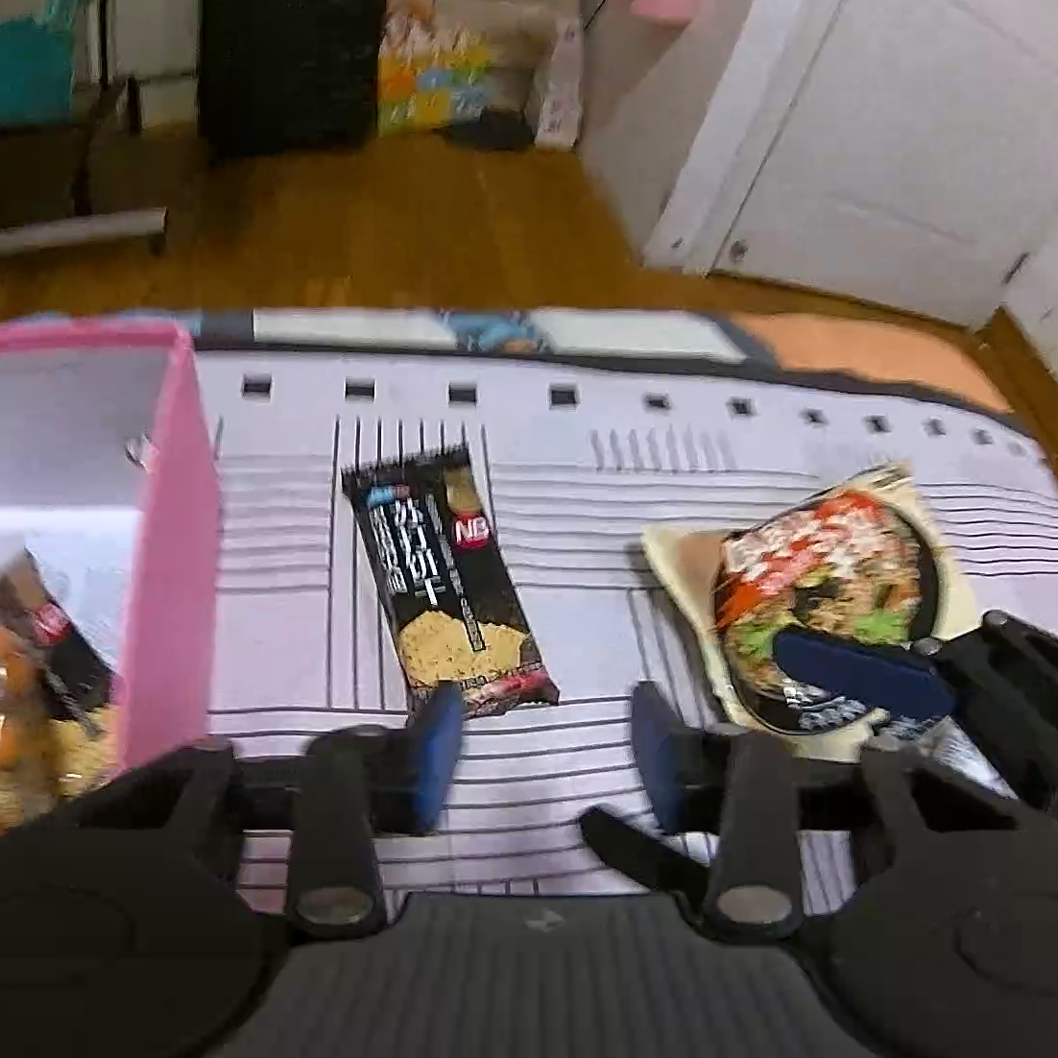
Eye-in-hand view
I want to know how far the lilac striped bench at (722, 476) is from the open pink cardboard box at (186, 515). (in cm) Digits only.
26.5
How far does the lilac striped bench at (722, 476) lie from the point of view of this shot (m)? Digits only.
0.374
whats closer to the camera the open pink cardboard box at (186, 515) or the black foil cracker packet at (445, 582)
open pink cardboard box
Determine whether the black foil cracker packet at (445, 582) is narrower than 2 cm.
no
